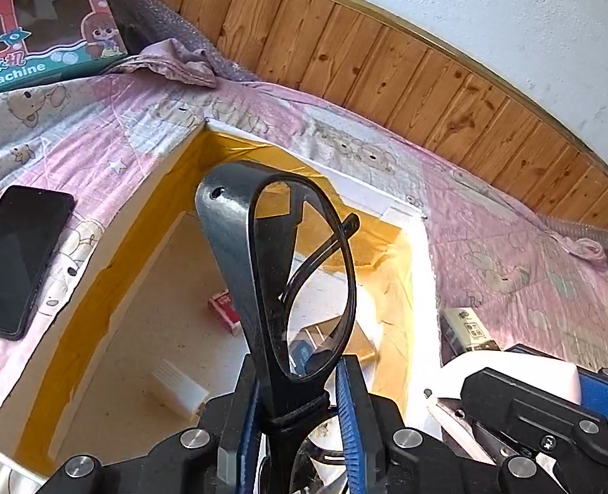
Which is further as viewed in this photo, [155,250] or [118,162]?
[118,162]

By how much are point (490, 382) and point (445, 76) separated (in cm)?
67.1

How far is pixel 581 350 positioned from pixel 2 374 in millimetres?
801

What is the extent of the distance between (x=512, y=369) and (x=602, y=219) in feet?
3.10

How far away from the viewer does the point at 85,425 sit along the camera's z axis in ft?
0.73

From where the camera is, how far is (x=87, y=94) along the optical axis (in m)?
0.45

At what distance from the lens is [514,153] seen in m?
0.71

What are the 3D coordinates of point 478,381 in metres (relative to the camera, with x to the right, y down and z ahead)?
(0.060, 0.045, 0.116)

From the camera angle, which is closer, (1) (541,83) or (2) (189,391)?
(2) (189,391)

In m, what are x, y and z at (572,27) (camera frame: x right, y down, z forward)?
(0.509, -0.425, 0.502)

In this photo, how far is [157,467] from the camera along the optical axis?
0.211 ft

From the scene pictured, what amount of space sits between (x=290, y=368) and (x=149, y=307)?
0.25 meters

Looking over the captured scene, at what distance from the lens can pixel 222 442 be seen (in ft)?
0.24

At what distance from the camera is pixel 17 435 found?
0.441 ft

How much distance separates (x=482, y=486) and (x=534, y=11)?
0.77 metres

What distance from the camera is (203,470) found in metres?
0.07

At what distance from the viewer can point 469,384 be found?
11.8 cm

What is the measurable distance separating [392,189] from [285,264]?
0.53 m

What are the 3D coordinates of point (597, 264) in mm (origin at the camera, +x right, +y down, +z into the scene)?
(730, 34, 745)

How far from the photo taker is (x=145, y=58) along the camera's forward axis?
506 mm

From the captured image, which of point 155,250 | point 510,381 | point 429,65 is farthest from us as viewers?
point 429,65

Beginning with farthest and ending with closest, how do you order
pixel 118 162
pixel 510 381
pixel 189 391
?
1. pixel 118 162
2. pixel 189 391
3. pixel 510 381
